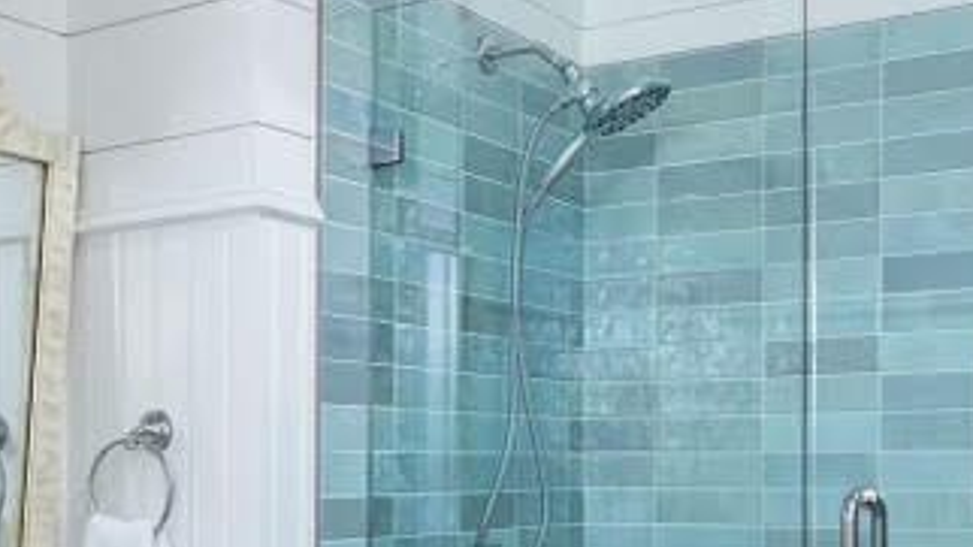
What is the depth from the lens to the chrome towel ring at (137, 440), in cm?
235.0
